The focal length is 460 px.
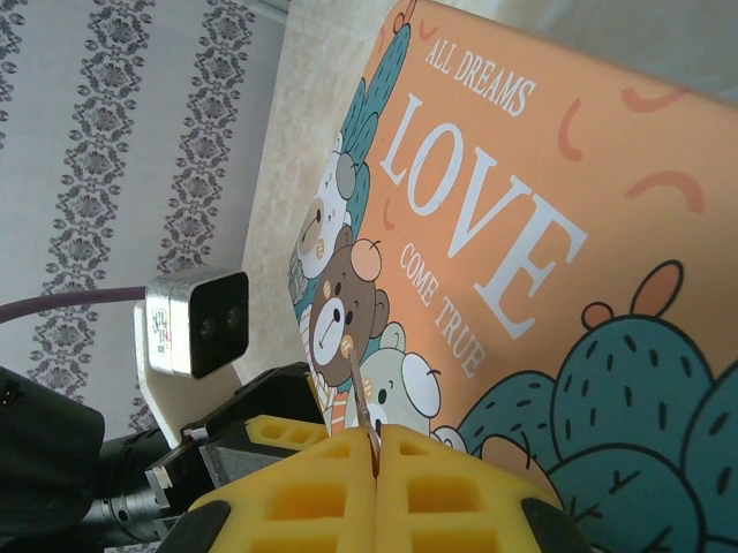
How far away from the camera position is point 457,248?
10.8cm

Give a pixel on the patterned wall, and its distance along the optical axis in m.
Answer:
(115, 139), 0.616 m

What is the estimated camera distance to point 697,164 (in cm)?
6.5

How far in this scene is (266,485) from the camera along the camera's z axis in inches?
2.67

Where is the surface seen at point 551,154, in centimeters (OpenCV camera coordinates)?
(3.6, -2.5, 8.8)

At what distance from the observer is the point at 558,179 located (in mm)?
86

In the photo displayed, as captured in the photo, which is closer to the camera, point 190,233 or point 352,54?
point 352,54

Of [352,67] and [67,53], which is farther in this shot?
[67,53]

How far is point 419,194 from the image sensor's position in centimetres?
12.7

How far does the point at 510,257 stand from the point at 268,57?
0.716 meters

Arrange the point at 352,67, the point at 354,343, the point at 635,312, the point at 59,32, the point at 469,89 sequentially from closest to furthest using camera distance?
1. the point at 635,312
2. the point at 469,89
3. the point at 354,343
4. the point at 352,67
5. the point at 59,32

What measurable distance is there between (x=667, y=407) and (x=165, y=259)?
69.1 centimetres

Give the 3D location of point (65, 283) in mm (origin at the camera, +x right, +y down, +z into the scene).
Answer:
(-412, 4, 608)

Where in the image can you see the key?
[359,398]

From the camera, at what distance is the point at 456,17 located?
0.126 m

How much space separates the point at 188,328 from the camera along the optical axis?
181 millimetres

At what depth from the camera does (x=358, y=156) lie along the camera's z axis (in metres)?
0.168

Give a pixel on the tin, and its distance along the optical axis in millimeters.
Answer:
(519,230), 92 millimeters
